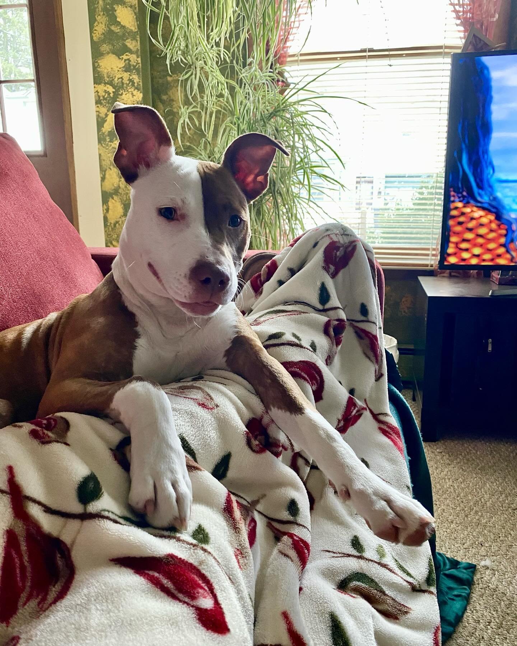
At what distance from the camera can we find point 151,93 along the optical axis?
9.09 ft

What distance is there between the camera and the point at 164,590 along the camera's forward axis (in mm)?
456

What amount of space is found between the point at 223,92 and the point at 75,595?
2.30 metres

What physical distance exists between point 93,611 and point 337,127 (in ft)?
8.29

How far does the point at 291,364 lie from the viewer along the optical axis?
97 centimetres

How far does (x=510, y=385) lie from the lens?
6.93ft

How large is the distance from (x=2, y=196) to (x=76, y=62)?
1.70 meters

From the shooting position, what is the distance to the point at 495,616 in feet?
3.91

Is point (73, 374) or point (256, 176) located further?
point (256, 176)

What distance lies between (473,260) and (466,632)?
1455 mm

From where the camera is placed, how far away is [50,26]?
2502 mm

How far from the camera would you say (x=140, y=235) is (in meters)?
0.92

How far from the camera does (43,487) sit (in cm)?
50

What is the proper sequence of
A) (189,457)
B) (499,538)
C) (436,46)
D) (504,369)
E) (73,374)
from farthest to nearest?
(436,46), (504,369), (499,538), (73,374), (189,457)

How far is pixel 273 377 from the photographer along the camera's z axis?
0.86 meters

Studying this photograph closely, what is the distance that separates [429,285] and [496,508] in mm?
986

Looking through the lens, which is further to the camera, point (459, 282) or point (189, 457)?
point (459, 282)

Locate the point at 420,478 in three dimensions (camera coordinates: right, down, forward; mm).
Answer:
(361, 346, 1149)

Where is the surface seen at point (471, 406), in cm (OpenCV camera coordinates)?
(89, 35, 215)

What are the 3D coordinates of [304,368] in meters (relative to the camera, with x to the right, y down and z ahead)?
(0.09, 0.09, 0.97)

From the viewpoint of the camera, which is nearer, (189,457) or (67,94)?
(189,457)

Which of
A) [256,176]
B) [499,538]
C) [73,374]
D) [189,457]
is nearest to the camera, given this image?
[189,457]

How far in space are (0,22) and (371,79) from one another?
1884mm
